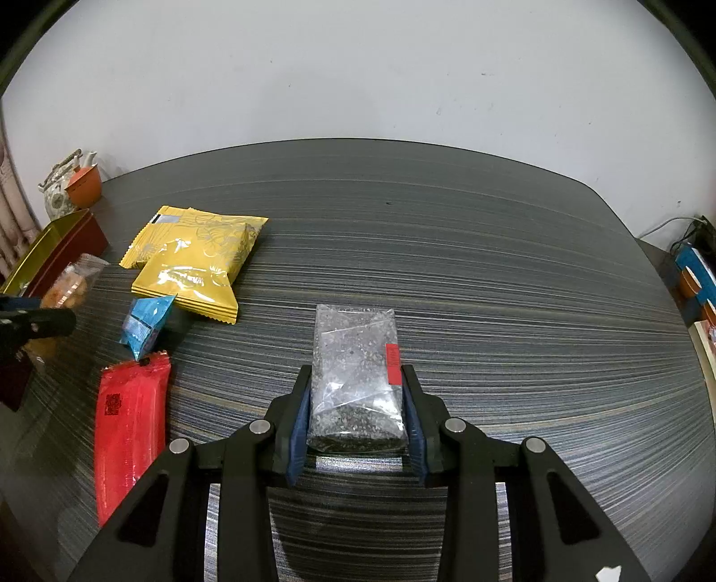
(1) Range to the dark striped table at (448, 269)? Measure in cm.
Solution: The camera is 17.9 centimetres from the dark striped table at (448, 269).
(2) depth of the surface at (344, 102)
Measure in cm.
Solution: Around 31.5 centimetres.
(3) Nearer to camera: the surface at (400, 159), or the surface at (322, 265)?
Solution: Going with the surface at (322, 265).
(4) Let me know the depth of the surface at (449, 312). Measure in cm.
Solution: 15.6 centimetres.
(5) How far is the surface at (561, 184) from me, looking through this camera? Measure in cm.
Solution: Approximately 30.8 centimetres.
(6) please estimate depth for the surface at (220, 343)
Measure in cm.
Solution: Maybe 14.2 centimetres.
